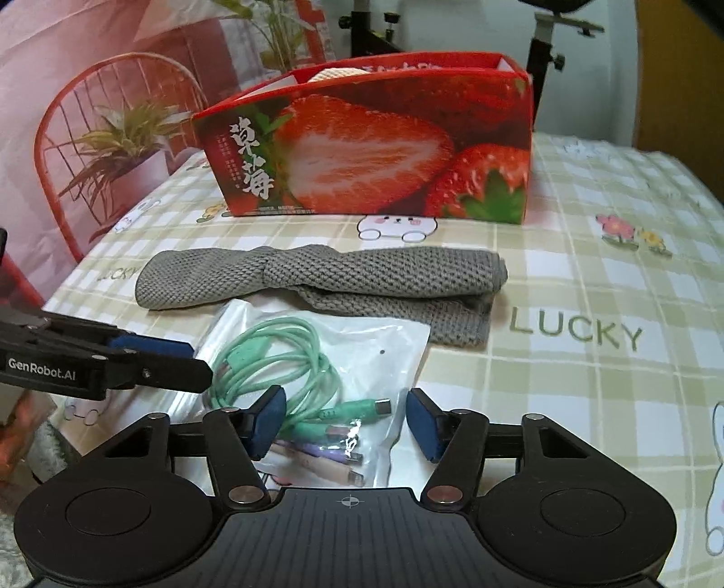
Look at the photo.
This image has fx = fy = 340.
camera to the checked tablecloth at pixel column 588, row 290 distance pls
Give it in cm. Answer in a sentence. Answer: Seen from the camera, the checked tablecloth at pixel column 588, row 290 lies at a depth of 18.8 cm.
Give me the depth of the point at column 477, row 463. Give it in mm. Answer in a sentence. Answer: Looking through the camera, the point at column 477, row 463 is about 65 mm away.
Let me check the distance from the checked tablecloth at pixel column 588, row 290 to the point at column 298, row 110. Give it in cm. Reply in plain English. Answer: Straight-line distance, the checked tablecloth at pixel column 588, row 290 to the point at column 298, row 110: 26.0 cm.
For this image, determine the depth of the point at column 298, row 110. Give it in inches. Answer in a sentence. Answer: From the lens, the point at column 298, row 110 is about 9.4 in away.
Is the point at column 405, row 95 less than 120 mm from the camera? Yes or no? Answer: No.
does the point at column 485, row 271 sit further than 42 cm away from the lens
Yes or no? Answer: No.
